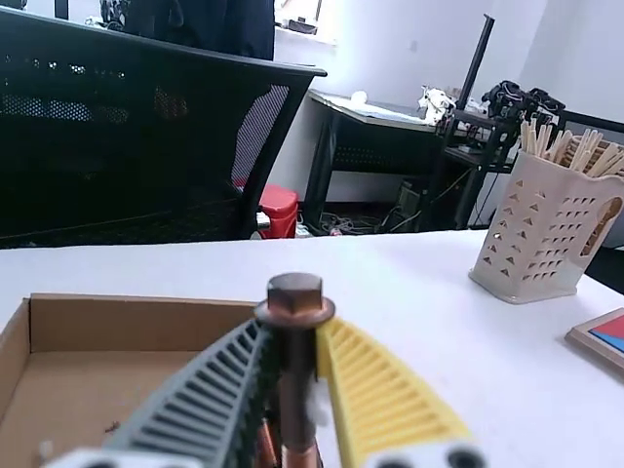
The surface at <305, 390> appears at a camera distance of 0.125 m.
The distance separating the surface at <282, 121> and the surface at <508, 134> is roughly 1.406 m.
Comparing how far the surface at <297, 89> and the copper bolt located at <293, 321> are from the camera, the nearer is the copper bolt located at <293, 321>.
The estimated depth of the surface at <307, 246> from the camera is 0.502 m.
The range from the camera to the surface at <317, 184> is 2.208 m.
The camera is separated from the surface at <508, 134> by 1.809 m.
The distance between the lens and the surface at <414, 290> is 0.473 m.
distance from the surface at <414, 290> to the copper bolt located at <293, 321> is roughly 0.378 m
